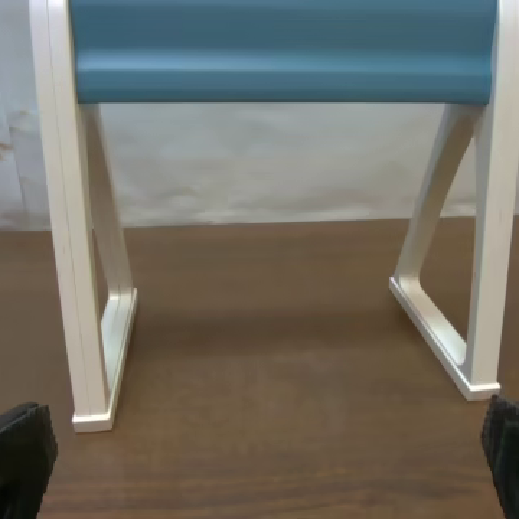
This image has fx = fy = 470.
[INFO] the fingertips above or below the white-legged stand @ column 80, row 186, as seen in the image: below
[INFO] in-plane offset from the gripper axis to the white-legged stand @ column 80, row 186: left by 4.7 in and down by 0.8 in
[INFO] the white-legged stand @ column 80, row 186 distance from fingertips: 9.1 in
